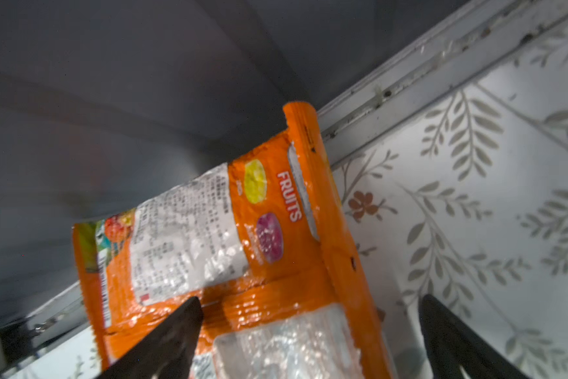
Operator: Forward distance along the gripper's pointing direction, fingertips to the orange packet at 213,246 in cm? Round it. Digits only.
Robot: 1
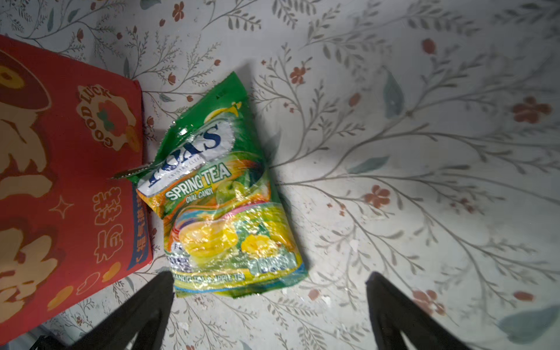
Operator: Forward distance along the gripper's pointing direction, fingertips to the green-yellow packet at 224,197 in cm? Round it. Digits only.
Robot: 7
